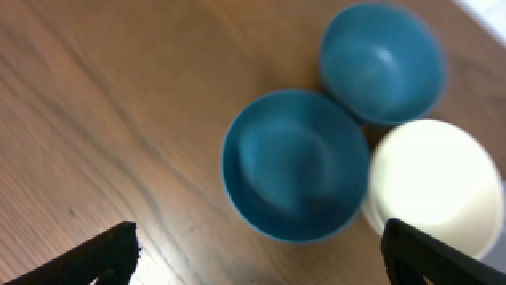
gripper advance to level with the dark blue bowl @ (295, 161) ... 0.23 metres
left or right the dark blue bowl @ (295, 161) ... Right
